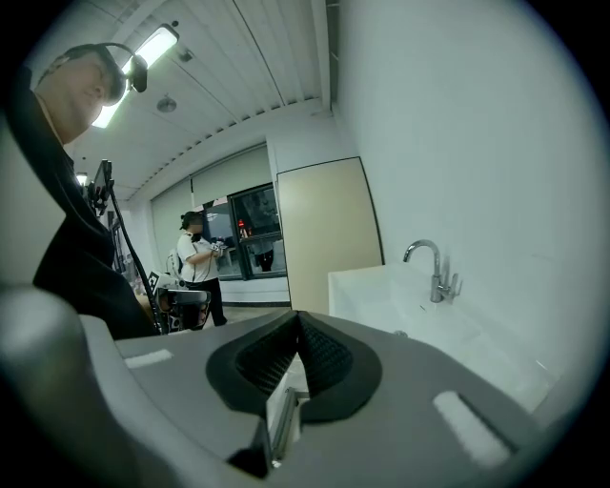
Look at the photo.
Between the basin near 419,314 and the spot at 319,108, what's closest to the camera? the basin near 419,314
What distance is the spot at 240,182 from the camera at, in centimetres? 223.7 cm
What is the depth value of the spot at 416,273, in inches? 26.2 in
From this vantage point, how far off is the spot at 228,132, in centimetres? 185.4 cm
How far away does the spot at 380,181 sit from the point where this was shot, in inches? 38.9 in
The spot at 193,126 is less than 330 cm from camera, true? yes
